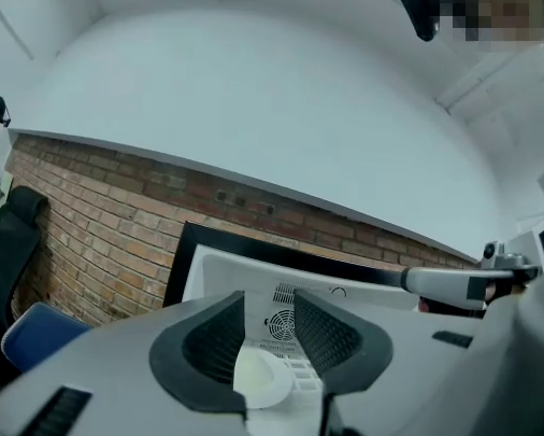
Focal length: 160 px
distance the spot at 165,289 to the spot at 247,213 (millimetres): 419
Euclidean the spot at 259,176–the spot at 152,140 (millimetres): 397
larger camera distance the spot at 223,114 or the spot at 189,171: spot at 189,171
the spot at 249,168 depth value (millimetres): 486
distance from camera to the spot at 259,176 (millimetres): 487
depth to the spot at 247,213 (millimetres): 599
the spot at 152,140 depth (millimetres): 446
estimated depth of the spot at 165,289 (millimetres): 503
